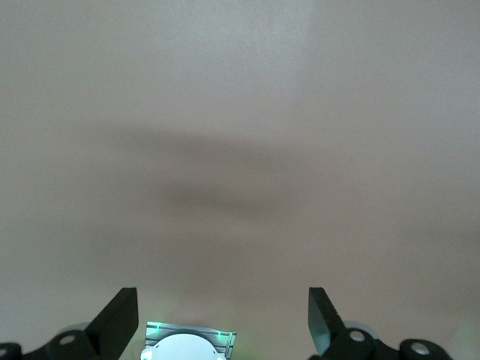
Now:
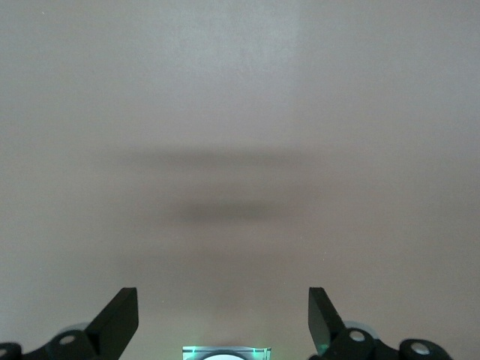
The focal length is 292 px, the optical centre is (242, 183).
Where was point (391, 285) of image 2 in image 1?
[362, 284]
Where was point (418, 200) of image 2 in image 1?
[402, 205]
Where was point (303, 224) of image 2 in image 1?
[286, 214]
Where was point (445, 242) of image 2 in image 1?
[421, 249]
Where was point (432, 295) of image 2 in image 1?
[399, 298]
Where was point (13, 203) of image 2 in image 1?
out of view
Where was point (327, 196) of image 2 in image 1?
[314, 188]
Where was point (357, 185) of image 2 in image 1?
[346, 182]
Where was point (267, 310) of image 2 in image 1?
[238, 295]
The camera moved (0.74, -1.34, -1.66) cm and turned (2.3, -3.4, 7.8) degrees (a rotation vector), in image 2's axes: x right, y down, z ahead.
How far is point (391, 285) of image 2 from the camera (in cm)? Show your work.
In image 1: (362, 284)
Lens distortion: small
Without the rotation = (362, 284) rotated by (-2.3, 3.4, -7.8) degrees = (399, 281)
Disparity in x = 399 - 391 = 8 px, too small to triangulate
Estimated depth ≈ 60.6 cm
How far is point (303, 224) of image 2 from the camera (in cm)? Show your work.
In image 1: (286, 214)
Lens distortion: small
Without the rotation = (286, 214) rotated by (-2.3, 3.4, -7.8) degrees = (309, 219)
Disparity in x = 309 - 303 = 6 px, too small to triangulate
Estimated depth ≈ 55.2 cm
